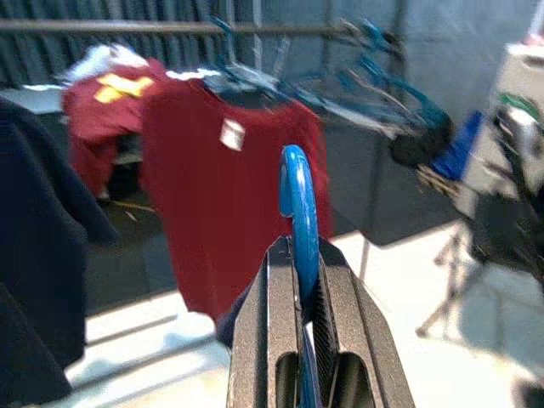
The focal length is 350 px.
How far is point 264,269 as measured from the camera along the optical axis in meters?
0.09

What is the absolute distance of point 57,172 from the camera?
2.069 feet

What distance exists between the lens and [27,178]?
0.57m

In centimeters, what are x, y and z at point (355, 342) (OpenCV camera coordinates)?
(1.6, 2.9, 6.8)

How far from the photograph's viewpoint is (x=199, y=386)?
95.5 centimetres

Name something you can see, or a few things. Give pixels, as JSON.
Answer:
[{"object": "blue hanger", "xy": [296, 197]}]

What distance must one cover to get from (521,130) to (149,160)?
862 mm

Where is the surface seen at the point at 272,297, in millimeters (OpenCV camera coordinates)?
(0, 22, 75)

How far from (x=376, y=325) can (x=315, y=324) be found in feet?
0.05

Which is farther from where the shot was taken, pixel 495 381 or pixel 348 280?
pixel 495 381

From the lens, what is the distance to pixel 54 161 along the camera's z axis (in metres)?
0.62

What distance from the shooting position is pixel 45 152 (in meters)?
0.61

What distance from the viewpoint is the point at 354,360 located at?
66 mm

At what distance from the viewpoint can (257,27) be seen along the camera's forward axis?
65.2 cm

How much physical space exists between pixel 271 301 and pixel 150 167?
27.02 inches

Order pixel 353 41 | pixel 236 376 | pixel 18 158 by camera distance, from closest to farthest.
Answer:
pixel 236 376 < pixel 18 158 < pixel 353 41

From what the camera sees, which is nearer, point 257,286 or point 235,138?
point 257,286
